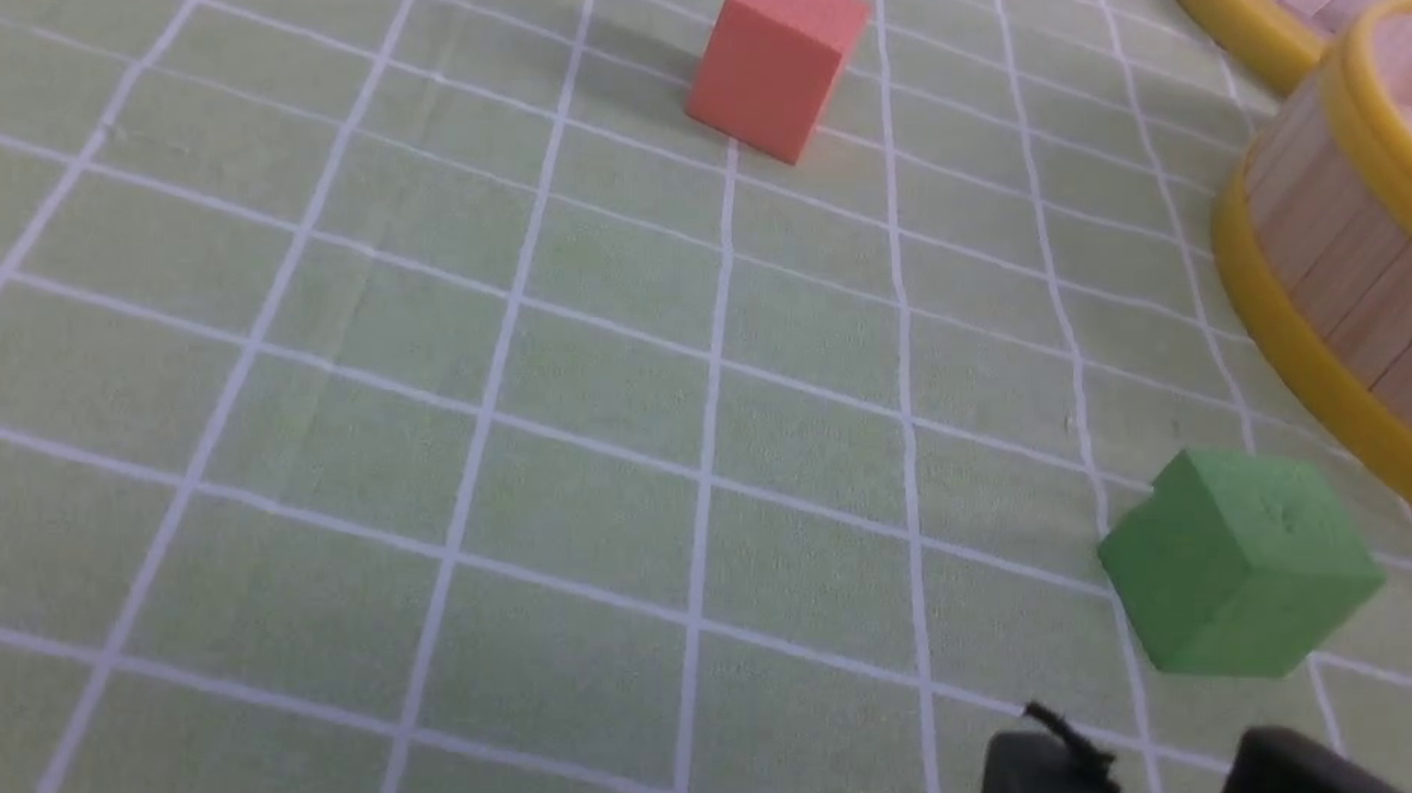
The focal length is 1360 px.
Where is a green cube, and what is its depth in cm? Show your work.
Location: (1235, 559)
Edge pixels: (1143, 646), (1323, 481)
Size in the image = √((1323 - 1143)² + (646 - 481)²) = 244 px
Real size ≈ 5.1 cm
Depth = focal length · real size / size in the image = 1360 · 5.1 / 244 = 28.4 cm
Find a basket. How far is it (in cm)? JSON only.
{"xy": [1409, 317], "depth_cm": 35.2}
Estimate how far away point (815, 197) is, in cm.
37.5
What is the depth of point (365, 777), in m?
0.216
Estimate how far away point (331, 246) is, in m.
0.299
